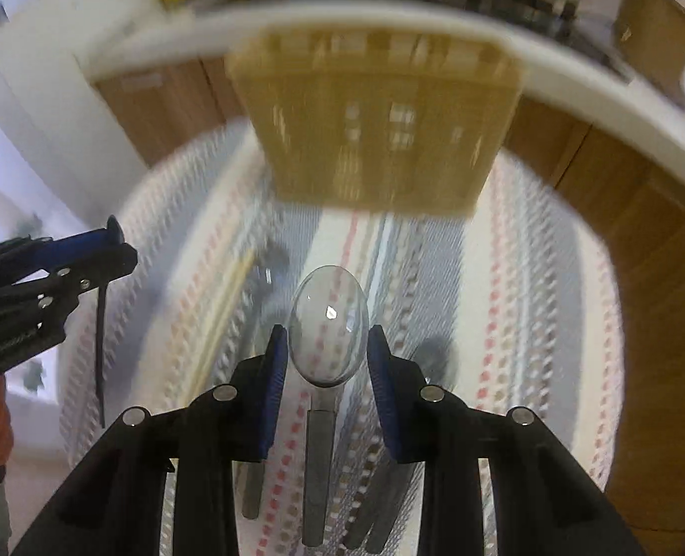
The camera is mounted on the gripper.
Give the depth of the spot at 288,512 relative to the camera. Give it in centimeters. 17.8 centimeters
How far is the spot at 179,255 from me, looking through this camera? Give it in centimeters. 27.7 centimeters
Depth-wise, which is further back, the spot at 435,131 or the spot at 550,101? The spot at 550,101
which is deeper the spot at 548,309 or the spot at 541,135 The spot at 541,135
